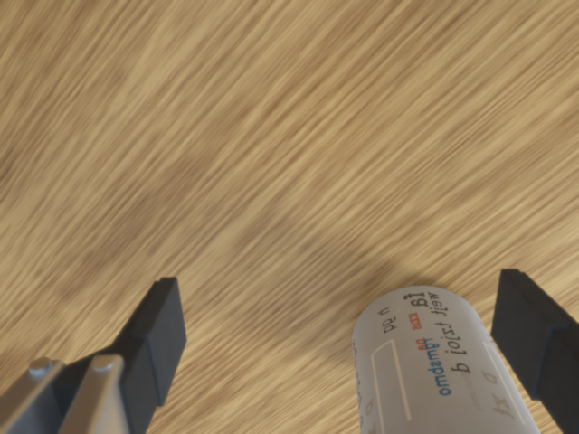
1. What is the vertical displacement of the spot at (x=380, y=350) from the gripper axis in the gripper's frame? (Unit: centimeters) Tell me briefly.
5.8 cm down relative to the gripper axis.
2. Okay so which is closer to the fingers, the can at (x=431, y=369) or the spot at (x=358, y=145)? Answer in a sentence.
That would be the can at (x=431, y=369).
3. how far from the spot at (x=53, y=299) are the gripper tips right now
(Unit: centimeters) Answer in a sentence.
That's about 20.3 cm.
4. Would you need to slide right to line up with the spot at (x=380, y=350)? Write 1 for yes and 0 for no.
1
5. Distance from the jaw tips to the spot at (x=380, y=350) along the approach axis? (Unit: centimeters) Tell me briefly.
About 5.0 cm along the axis.
